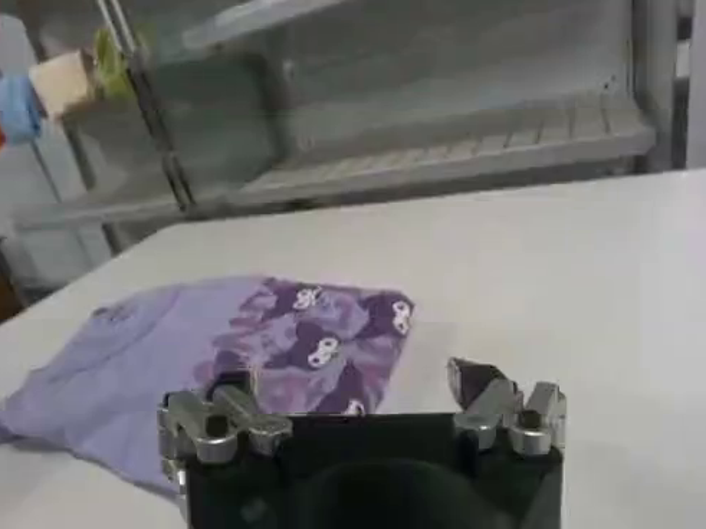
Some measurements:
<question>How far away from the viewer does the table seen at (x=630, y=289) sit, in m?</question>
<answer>0.310m</answer>
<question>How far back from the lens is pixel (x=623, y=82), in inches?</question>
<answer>42.2in</answer>
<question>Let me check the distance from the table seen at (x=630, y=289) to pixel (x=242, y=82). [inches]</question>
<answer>47.3in</answer>
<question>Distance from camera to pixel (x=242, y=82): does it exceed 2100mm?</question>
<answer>no</answer>
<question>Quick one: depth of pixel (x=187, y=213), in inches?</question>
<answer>44.3in</answer>
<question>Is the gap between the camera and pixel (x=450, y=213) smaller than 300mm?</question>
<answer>no</answer>
